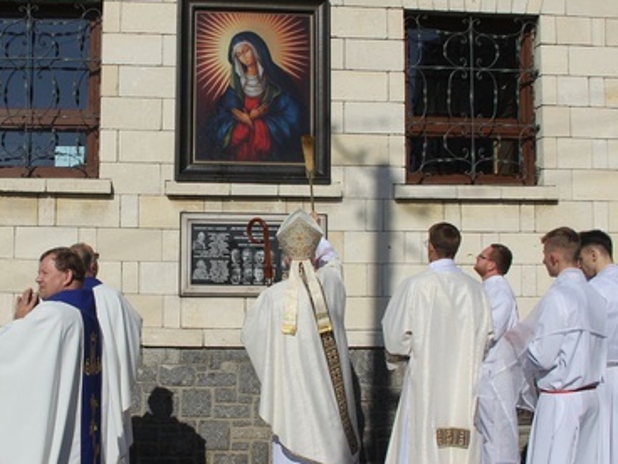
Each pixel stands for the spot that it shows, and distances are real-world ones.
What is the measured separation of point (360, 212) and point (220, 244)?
138 centimetres

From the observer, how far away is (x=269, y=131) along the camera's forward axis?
9774 mm

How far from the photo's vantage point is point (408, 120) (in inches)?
400

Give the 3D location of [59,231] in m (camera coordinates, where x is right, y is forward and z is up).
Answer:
(-2.34, 9.24, 0.01)

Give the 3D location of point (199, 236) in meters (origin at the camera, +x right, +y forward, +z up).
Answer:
(-1.04, 9.41, -0.04)

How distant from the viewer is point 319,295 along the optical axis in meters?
7.49

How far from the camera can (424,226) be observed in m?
9.84

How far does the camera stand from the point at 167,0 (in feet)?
31.5

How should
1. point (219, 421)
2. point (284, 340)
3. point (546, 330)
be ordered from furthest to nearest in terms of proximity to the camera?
point (219, 421)
point (284, 340)
point (546, 330)

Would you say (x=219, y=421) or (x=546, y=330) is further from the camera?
(x=219, y=421)

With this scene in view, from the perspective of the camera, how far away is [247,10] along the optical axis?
32.2 feet

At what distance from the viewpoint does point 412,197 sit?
9.75 meters

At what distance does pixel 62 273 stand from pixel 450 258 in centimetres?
302

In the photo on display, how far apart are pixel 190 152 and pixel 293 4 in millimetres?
1783

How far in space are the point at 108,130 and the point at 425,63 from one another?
10.8ft

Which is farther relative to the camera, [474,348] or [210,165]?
[210,165]

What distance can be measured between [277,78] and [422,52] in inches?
61.3

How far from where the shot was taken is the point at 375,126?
32.3 ft

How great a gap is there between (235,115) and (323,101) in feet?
2.81

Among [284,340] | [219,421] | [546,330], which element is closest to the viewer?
[546,330]

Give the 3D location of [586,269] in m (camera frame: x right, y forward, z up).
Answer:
(1.88, 7.00, -0.26)

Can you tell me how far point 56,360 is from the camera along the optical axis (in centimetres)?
473

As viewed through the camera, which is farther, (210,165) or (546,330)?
(210,165)
